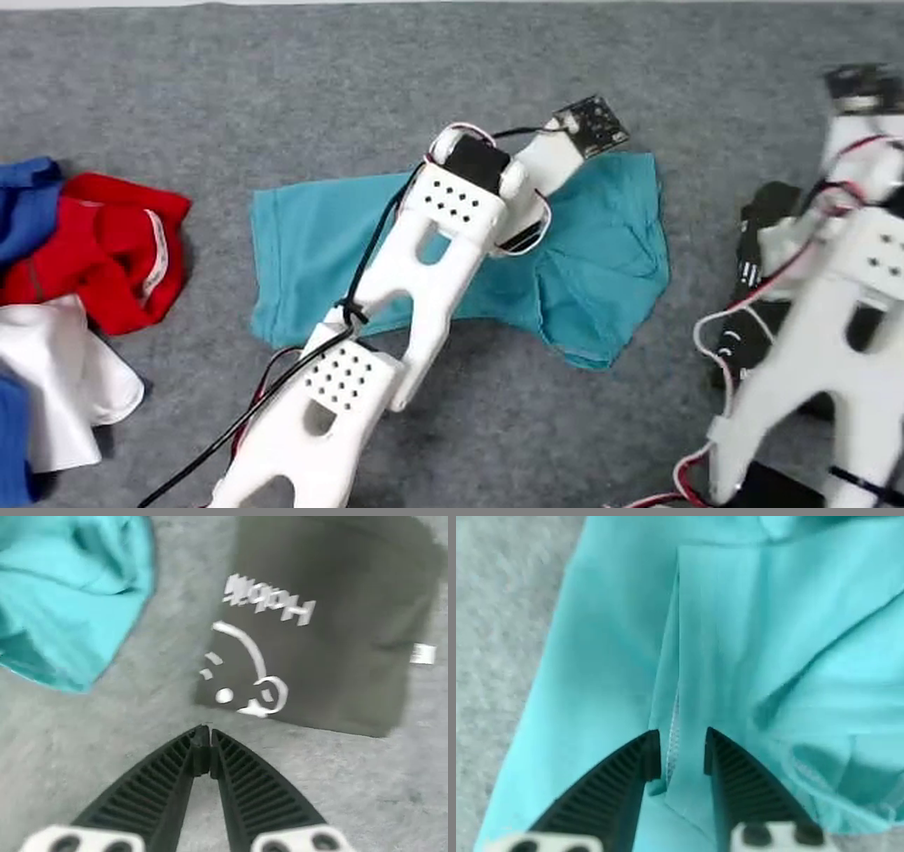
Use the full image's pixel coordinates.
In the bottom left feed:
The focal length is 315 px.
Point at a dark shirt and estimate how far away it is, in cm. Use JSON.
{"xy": [329, 635], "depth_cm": 23.7}
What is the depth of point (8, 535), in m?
0.207
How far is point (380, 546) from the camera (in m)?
0.220
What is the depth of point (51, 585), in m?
0.217
